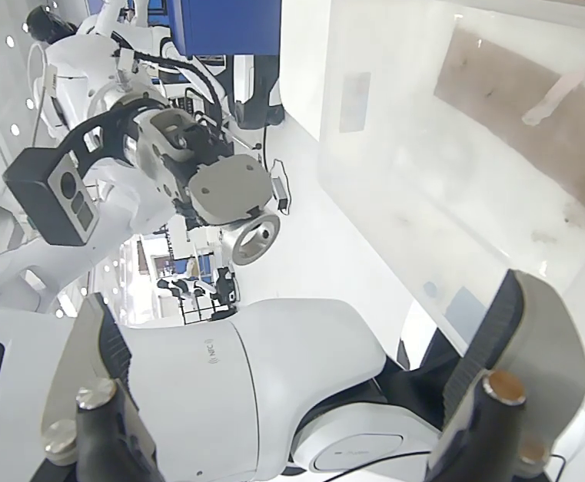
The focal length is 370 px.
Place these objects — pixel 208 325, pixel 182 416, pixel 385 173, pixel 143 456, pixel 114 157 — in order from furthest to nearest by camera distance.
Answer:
pixel 208 325
pixel 385 173
pixel 182 416
pixel 114 157
pixel 143 456

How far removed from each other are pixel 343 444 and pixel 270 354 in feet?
0.48

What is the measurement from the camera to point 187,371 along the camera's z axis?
0.44 m

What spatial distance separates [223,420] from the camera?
413 millimetres

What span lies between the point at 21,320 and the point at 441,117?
1.671 ft

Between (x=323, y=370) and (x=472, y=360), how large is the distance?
1.318 ft

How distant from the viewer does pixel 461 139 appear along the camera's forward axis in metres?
0.35

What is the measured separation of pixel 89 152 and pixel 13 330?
24.4 cm

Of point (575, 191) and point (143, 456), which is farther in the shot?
point (575, 191)

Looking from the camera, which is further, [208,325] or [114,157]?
[208,325]

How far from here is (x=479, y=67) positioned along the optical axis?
1.048ft

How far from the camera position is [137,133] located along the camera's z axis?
1.000 feet

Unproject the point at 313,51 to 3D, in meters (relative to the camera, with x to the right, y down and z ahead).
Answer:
(0.039, -0.295, 0.595)

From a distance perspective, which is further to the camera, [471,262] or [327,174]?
[327,174]

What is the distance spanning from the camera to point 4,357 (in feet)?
1.17

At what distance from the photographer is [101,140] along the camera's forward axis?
308mm

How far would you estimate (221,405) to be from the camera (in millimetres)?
419

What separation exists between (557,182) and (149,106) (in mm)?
328

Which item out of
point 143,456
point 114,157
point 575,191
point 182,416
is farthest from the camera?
point 182,416

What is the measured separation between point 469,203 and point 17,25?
7871mm

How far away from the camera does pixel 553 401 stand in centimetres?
7.6

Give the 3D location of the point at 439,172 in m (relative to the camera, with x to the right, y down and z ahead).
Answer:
(0.151, -0.068, 0.377)

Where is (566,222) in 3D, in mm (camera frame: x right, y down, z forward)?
(199, -13, 266)
